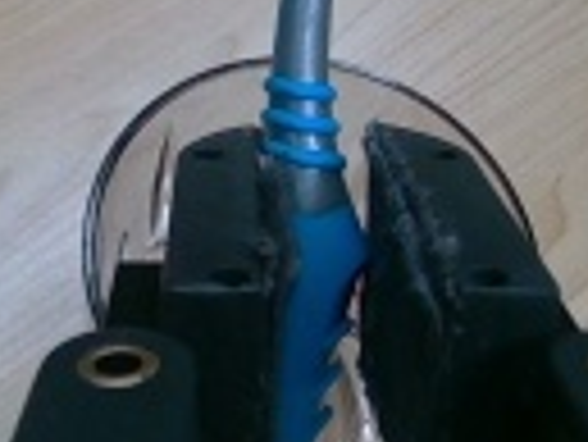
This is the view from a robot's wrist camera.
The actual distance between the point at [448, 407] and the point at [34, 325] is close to 0.191 meters.
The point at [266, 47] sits 0.302 meters from the camera.
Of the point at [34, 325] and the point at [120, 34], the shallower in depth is the point at [34, 325].
